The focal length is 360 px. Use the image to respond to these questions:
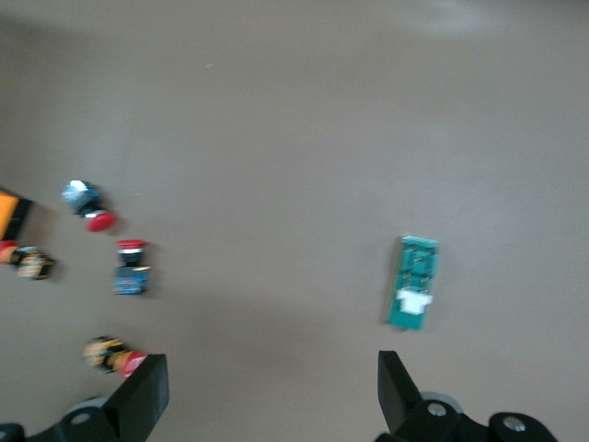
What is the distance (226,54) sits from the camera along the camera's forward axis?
1.748 ft

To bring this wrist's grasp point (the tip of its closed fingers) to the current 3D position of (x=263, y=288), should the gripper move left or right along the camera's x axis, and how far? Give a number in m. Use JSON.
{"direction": "left", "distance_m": 0.037}

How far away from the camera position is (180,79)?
540 mm

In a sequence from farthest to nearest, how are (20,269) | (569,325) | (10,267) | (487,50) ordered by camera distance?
1. (10,267)
2. (20,269)
3. (487,50)
4. (569,325)

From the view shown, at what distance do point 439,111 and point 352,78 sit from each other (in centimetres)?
13.0

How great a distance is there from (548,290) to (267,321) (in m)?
0.375

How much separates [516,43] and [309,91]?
28.8 cm

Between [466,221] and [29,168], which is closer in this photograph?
[466,221]

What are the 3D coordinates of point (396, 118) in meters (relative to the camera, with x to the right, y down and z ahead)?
(0.138, -0.149, 0.496)

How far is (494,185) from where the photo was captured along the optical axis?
0.476 meters

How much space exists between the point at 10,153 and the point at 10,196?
0.309 feet

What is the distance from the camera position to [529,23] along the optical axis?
48.0cm

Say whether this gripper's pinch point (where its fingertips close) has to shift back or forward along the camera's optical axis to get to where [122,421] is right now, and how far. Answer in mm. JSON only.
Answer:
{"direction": "back", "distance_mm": 52}

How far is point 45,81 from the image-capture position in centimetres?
56.9

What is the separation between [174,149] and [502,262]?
490mm

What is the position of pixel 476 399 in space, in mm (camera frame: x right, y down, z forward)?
(235, 228, 464)

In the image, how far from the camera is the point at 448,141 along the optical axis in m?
0.486

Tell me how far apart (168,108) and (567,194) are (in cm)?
57.2

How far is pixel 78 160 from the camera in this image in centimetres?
55.4

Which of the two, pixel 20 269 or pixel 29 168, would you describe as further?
pixel 29 168

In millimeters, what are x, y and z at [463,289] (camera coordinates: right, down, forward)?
(221, 86, 473)

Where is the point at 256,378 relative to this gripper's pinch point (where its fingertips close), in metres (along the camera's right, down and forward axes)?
(-0.047, 0.153, 0.337)

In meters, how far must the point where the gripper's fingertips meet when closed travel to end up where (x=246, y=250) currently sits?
0.355

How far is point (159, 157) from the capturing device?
0.537m

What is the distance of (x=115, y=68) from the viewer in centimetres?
55.4

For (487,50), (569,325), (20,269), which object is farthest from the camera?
(20,269)
